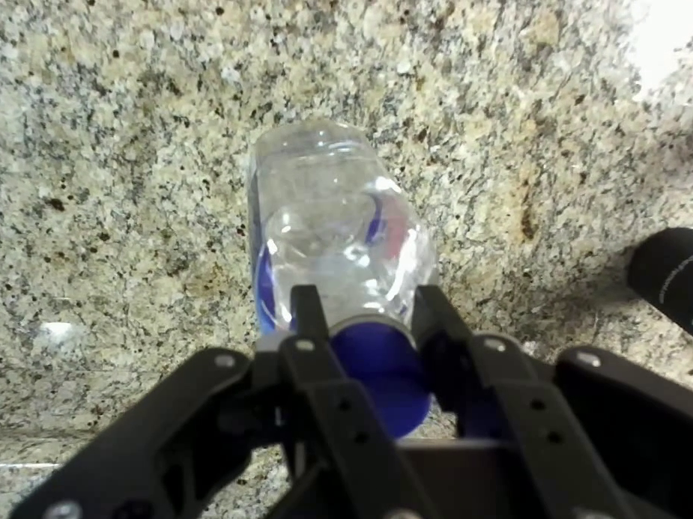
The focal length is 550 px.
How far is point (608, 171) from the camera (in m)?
0.446
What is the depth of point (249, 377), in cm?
12.1
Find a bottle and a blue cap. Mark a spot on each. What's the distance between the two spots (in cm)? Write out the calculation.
Bottle: pixel (339, 237), depth ~ 20.0 cm
Blue cap: pixel (373, 347), depth ~ 15.5 cm
Gap in the image plane ~ 3.4 cm
Depth gap = 20.0 - 15.5 = 4.5 cm
Distance = sqrt(gap in the image plane**2 + depth gap**2) = sqrt(3.4**2 + 4.5**2) = 5.6 cm
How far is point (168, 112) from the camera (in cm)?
39.0
